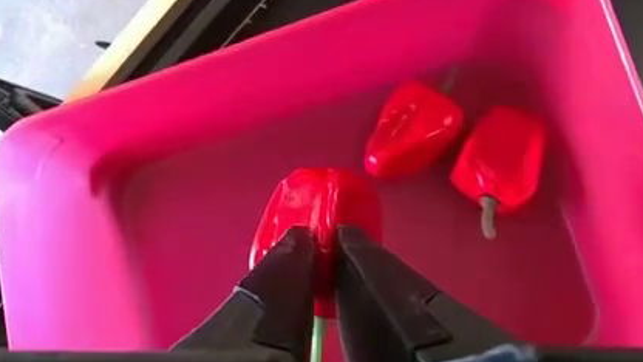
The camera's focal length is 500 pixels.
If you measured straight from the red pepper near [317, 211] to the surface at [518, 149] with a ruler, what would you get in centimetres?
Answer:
Around 8.6 cm.
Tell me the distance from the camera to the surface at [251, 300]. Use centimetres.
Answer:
Around 7.0 cm.
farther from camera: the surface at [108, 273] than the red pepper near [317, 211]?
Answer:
Yes.
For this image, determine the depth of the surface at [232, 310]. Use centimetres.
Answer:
Around 6.8 cm.
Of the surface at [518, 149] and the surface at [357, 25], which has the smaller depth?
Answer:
The surface at [357, 25].
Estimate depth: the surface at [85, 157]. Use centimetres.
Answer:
Around 18.7 cm.
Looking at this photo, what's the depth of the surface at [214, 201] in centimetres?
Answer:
Around 19.1 cm.
